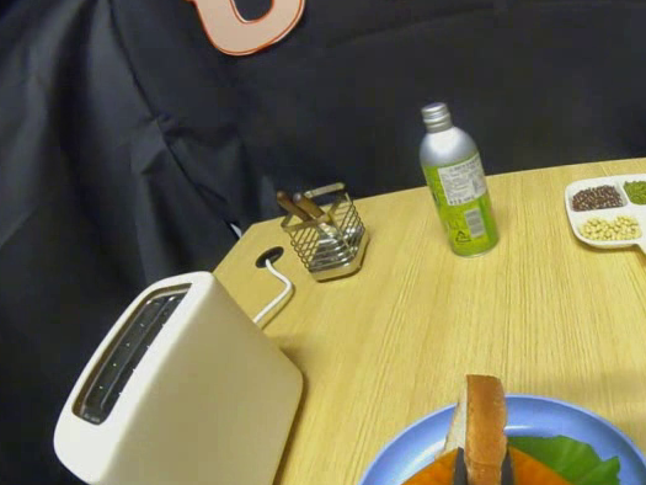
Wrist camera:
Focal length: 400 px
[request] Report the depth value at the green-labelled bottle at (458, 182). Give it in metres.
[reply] approximately 0.401 m
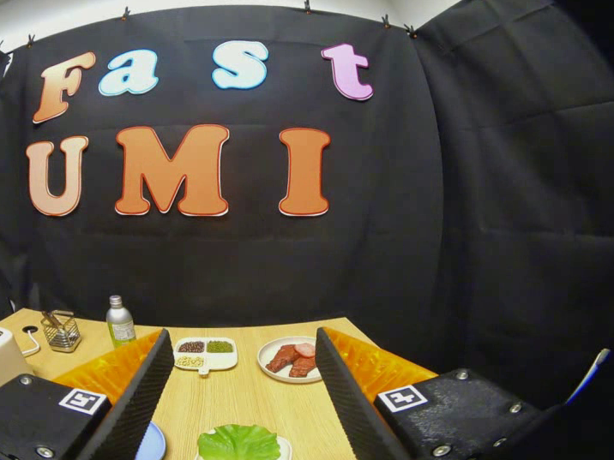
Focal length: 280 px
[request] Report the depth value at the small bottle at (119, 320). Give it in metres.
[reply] approximately 0.483 m
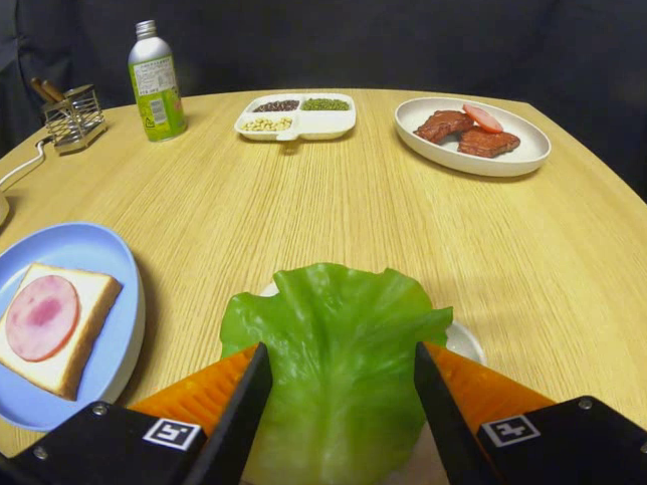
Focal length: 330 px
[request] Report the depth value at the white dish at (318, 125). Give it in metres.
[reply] approximately 0.400 m
